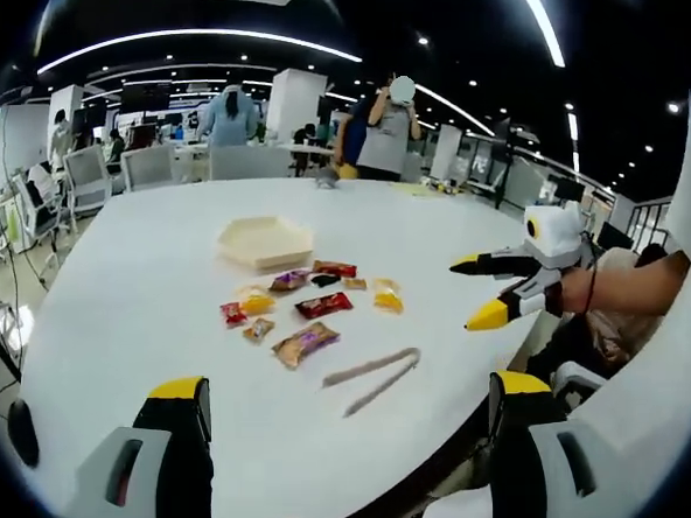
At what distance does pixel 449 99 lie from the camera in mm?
4492

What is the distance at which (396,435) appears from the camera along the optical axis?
0.690 feet

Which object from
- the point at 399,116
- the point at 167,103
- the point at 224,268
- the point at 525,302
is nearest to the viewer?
the point at 525,302

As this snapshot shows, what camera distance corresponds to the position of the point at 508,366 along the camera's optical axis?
1.032ft

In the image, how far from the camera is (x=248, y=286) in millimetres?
385

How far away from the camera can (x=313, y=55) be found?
3788 mm

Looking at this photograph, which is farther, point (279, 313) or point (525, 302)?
point (279, 313)

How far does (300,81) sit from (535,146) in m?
5.971

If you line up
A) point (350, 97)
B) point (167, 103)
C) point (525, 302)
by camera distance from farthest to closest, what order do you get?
point (350, 97)
point (167, 103)
point (525, 302)

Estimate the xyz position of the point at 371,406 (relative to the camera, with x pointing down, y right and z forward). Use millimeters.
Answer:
(166, 30, 242)

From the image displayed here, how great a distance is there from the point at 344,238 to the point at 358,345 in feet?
1.141

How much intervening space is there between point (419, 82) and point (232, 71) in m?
4.590

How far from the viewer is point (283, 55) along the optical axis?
12.564ft

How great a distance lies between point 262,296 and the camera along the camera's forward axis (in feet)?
1.141

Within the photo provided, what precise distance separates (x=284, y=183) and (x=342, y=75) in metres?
5.436

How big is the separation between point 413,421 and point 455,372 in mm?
108

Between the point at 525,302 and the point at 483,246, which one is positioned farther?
the point at 483,246

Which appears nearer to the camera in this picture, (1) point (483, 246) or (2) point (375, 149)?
(1) point (483, 246)

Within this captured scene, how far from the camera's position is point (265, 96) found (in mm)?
5415

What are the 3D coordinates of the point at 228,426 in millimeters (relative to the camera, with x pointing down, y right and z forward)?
(168, -118, 186)

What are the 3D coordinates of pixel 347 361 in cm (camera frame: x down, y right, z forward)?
(13.0, 0.2, 29.7)

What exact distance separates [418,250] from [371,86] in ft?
20.157

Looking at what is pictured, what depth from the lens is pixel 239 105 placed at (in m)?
1.899
